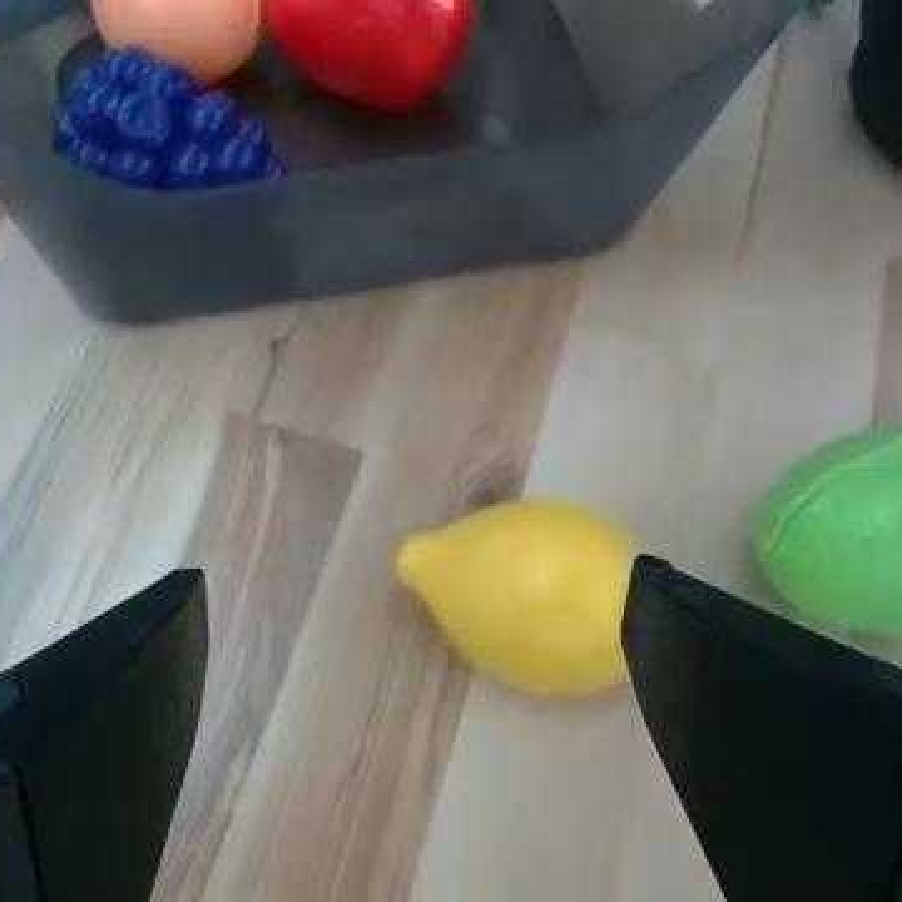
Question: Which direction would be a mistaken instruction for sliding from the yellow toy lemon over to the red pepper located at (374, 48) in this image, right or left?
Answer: right

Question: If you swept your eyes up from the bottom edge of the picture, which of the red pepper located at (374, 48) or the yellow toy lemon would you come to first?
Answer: the yellow toy lemon

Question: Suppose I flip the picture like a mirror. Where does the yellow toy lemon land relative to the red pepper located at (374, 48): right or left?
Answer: left

